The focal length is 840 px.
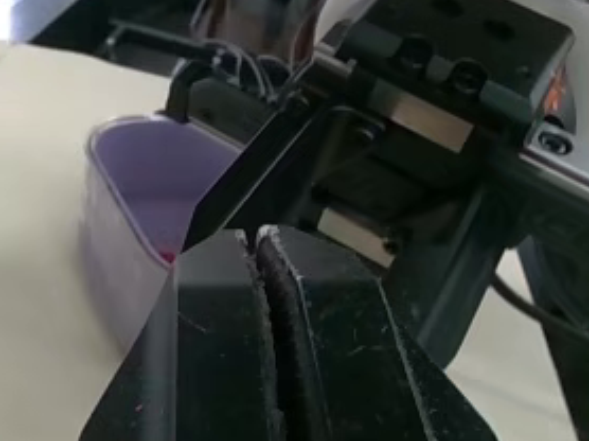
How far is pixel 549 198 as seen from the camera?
15.1 cm

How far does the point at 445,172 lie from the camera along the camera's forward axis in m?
0.16

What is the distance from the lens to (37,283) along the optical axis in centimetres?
41.3

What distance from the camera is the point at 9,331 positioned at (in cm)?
37.9

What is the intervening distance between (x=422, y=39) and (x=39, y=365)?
0.906 feet

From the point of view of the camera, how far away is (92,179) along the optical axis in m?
0.38

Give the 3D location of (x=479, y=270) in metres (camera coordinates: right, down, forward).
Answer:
(0.032, 0.009, 0.154)

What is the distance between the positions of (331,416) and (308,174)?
0.10 meters

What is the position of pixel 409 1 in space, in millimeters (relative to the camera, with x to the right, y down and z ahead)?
(20, -39, 150)

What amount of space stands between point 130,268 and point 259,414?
0.960ft

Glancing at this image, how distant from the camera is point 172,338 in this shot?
6.8 centimetres

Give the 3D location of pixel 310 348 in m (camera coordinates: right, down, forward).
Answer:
(0.001, 0.010, 0.068)

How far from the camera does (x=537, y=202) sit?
6.02 inches

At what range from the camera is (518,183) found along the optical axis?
0.15 metres

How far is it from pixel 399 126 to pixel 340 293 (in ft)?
0.27

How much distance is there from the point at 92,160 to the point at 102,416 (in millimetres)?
328

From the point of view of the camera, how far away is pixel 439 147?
0.15 meters
